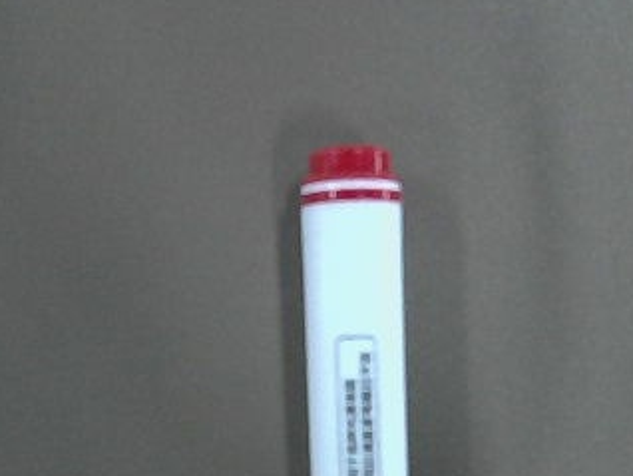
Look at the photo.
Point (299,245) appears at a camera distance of 0.156 m.
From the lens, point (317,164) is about 0.148 m away.
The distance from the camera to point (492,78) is 0.159 m.
